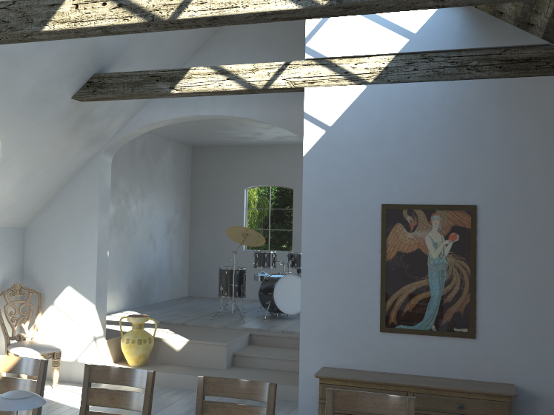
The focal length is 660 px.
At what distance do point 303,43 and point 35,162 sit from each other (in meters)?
3.12

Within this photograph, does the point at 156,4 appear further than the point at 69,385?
No

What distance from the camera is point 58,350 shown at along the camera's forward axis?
7.28 metres

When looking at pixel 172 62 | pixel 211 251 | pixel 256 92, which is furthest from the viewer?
pixel 211 251

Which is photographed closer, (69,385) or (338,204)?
(338,204)

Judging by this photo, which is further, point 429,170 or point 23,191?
point 23,191

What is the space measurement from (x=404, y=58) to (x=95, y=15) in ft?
8.62

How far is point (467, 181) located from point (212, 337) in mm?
4174

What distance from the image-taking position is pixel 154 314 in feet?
32.9

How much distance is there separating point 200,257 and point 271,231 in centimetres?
150

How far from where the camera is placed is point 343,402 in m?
3.55

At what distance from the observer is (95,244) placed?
24.9 feet

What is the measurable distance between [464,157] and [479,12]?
116cm

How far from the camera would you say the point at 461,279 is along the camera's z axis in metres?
5.29

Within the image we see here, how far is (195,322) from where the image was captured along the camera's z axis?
9233 mm

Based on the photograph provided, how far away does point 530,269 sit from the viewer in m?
5.17

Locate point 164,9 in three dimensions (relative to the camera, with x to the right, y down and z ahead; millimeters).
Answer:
(-681, -1198, 3912)

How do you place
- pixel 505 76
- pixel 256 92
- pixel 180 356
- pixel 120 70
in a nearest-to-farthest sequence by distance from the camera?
pixel 505 76
pixel 256 92
pixel 120 70
pixel 180 356

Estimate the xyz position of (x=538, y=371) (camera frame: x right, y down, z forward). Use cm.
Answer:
(197, 125, 513)

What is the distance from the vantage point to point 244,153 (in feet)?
41.4

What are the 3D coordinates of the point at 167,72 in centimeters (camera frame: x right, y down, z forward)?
(-102, -127, 606)

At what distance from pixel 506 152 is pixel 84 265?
15.9 feet

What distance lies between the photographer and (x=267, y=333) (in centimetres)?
875
